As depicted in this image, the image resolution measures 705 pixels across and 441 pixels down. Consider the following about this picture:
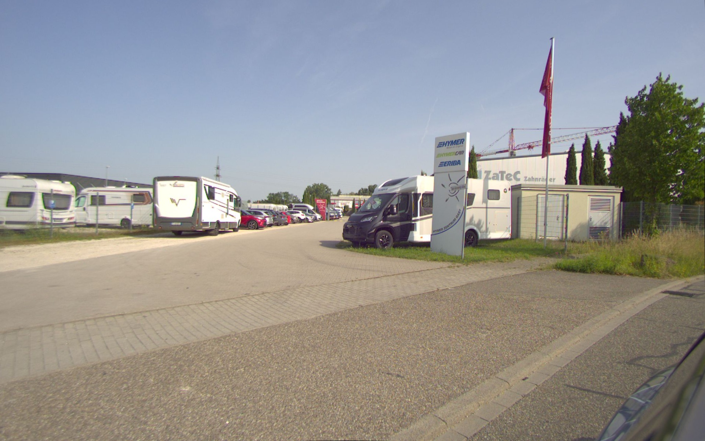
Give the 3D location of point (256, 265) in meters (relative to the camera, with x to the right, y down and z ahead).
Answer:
(-2.20, 1.13, 8.75)

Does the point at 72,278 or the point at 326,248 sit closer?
the point at 72,278

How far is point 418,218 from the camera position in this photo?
532 inches

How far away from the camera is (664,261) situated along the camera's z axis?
31.1 feet

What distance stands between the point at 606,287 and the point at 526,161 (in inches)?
1633

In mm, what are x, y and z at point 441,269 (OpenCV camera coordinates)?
(2298, 1246, 8934)

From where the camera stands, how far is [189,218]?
677 inches

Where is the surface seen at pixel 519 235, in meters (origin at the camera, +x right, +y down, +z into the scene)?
(8.66, 0.94, 18.37)

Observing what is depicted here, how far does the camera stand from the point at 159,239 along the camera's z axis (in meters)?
16.3

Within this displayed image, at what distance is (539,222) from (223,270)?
13942mm

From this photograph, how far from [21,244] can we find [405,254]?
1320cm

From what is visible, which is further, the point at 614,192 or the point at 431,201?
the point at 614,192

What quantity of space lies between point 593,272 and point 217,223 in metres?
17.0

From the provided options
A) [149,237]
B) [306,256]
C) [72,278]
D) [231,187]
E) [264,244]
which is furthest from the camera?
[231,187]

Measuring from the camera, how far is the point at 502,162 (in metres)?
44.9

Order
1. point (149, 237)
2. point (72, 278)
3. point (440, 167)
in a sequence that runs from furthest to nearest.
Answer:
point (149, 237) → point (440, 167) → point (72, 278)

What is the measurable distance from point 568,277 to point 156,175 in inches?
661

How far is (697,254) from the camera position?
10162mm

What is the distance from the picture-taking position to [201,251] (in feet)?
37.1

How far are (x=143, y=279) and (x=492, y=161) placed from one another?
4463cm

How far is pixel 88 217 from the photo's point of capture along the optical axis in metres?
23.5

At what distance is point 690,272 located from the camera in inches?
372

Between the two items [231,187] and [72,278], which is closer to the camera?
[72,278]
